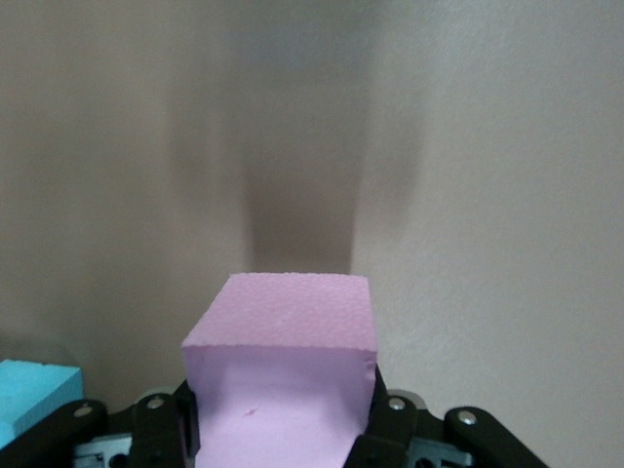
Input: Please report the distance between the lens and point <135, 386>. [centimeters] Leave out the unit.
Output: 27.2
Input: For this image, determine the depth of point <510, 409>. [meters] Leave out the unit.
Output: 0.236
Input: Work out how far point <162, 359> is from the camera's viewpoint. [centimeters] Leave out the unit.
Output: 26.3
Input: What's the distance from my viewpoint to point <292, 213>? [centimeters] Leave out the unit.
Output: 23.0
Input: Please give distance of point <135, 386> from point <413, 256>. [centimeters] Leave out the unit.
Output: 21.7
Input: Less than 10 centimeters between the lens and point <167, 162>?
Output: no
